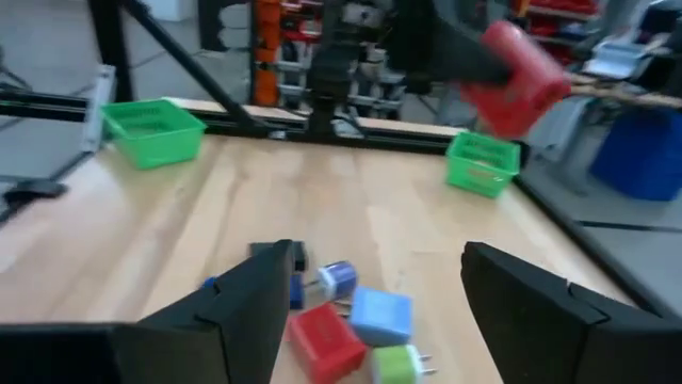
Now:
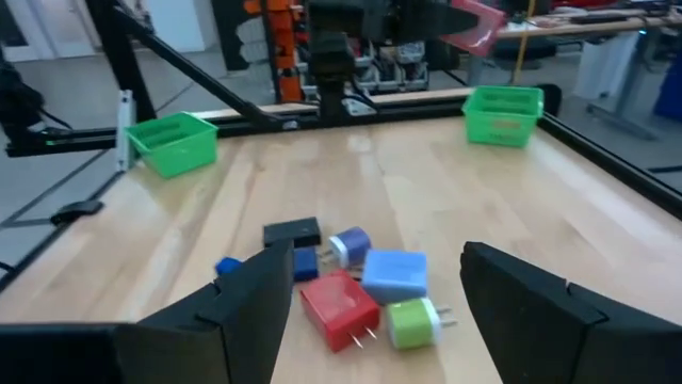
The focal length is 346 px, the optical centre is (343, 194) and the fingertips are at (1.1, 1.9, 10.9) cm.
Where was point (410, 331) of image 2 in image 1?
[395, 378]
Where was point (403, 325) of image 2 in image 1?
[388, 372]
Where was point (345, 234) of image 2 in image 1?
[334, 266]
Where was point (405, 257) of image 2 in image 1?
[392, 300]
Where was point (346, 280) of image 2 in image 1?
[334, 315]
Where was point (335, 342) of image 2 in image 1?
[320, 378]
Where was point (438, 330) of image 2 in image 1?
[420, 377]
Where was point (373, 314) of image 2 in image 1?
[360, 355]
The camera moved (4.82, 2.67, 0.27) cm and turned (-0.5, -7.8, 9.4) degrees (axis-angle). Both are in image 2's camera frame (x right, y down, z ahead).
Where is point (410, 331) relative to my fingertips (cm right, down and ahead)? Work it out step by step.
In image 1: (395, 378)
Lens distortion: small
With the camera's turn undone = (395, 378) rotated by (0.5, 7.8, -9.4) degrees = (474, 366)
Disparity in x = 474 - 410 = 64 px
Pixels from centre = 474 - 343 = 131 px
Depth = (focal length × move right - pixels from centre × move ahead) / disparity = (346 × 4.82 - 131 × 0.27) / 64 = (1667.72 - 35.37) / 64 = 1632.35 / 64 = 25.5 cm
Right of the camera = (x - centre x) × depth / focal length = (410 - 343) × 25.5 / 346 = 4.9 cm
Down from the camera = (y - centre y) × depth / focal length = (331 - 194) × 25.5 / 346 = 10.1 cm
Offset = (right, down, depth) - fingertips = (4.9, 10.1, 25.5) - (1.1, 1.9, 10.9) = (3.8, 8.2, 14.6) cm
If I closed now, would that point be between the fingertips? no
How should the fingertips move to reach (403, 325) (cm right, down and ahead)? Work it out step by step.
In image 1: (388, 372)
Lens distortion: small
With the camera's turn undone = (388, 372) rotated by (0.5, 7.8, -9.4) degrees = (466, 360)
Disparity in x = 466 - 403 = 63 px
Pixels from centre = 466 - 343 = 123 px
Depth = (focal length × move right - pixels from centre × move ahead) / disparity = (346 × 4.82 - 123 × 0.27) / 63 = (1667.72 - 33.21) / 63 = 1634.51 / 63 = 25.9 cm
Right of the camera = (x - centre x) × depth / focal length = (403 - 343) × 25.9 / 346 = 4.5 cm
Down from the camera = (y - centre y) × depth / focal length = (325 - 194) × 25.9 / 346 = 9.8 cm
Offset = (right, down, depth) - fingertips = (4.5, 9.8, 25.9) - (1.1, 1.9, 10.9) = (3.4, 7.9, 15.0) cm
If I closed now, would that point be between the fingertips? no
